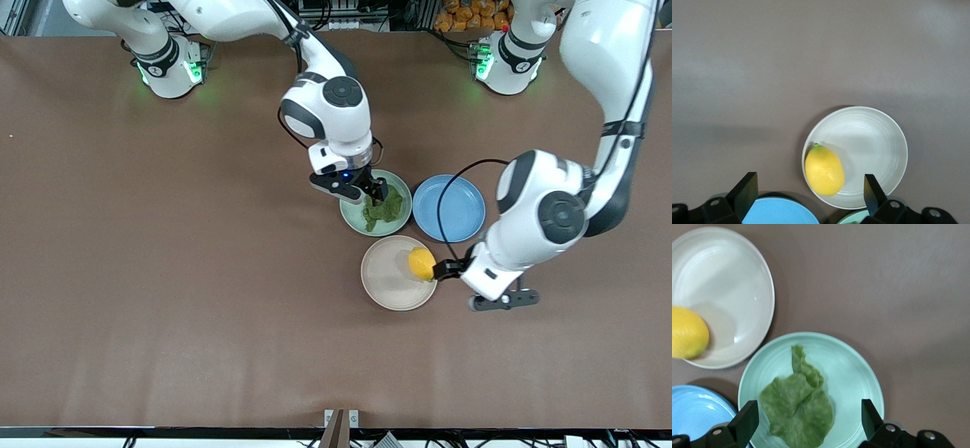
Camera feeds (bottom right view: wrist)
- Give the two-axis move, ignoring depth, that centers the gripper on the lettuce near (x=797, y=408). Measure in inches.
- Left by 0.9 inches and down by 1.9 inches.
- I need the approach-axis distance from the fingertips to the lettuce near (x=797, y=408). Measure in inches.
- About 3.1 inches.
